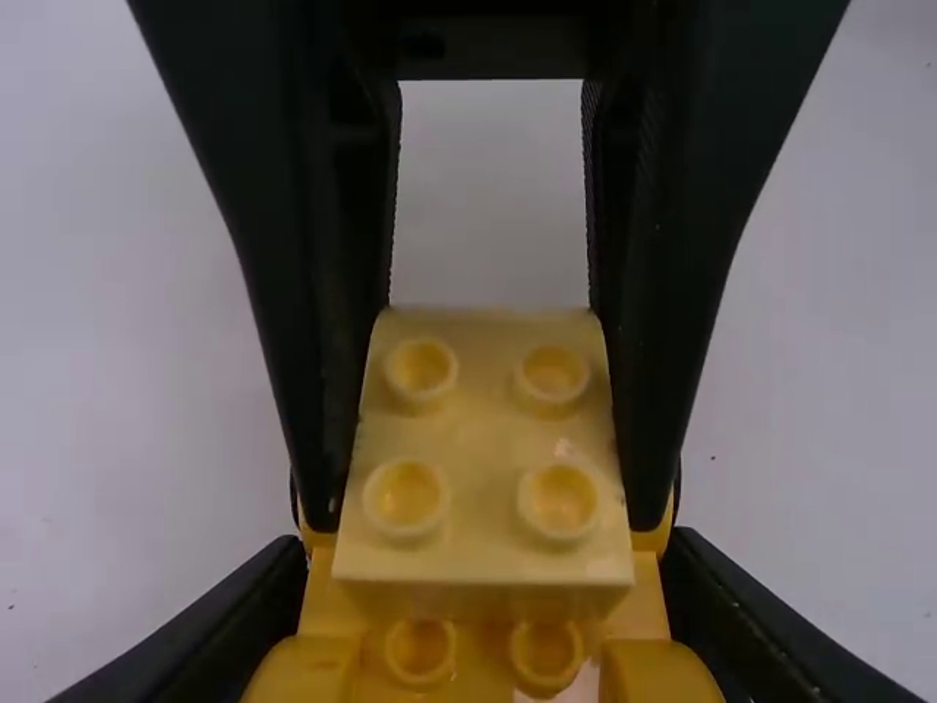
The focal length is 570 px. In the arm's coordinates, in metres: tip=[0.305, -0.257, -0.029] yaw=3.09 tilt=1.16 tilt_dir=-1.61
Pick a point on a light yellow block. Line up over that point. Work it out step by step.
Light yellow block: at (463, 535)
Where the gripper would land: (484, 564)
Offset right in the picture: about -0.002 m
Offset up in the picture: about -0.008 m (as if seen from straight overhead; perspective puts the point's pixel above the landing spot)
Picture right, in the arm's axes = (cos(yaw), sin(yaw)) = (cos(3.09), sin(3.09)) = (-0.999, 0.052)
Picture up, in the arm's axes = (-sin(yaw), cos(yaw)) = (-0.052, -0.999)
Move = offset right * picture right + offset up * picture up = -0.002 * (-0.999, 0.052) + (-0.008) * (-0.052, -0.999) = (0.002, 0.008) m
New position = tip + move = (0.305, -0.257) + (0.002, 0.008) = (0.307, -0.249) m
Distance to move = sqrt(0.002^2 + 0.008^2) = 0.008 m
Already lined up (within 0.02 m)? 0.008 < 0.02, so yes
